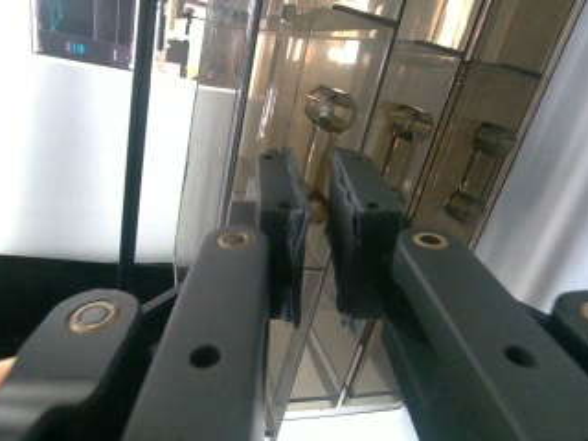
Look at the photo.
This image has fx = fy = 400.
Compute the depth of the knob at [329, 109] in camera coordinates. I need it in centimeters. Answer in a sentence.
Seen from the camera, the knob at [329, 109] lies at a depth of 10.7cm.

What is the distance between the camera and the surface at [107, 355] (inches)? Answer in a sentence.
Relative to the camera, the surface at [107, 355] sits at a depth of 2.2in.

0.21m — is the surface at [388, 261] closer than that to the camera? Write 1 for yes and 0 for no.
1

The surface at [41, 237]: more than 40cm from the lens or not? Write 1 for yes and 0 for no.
1

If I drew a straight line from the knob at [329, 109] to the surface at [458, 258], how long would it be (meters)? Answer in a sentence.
The surface at [458, 258] lies at a distance from the knob at [329, 109] of about 0.052m.

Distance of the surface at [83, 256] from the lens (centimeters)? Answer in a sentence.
The camera is separated from the surface at [83, 256] by 100.0cm.

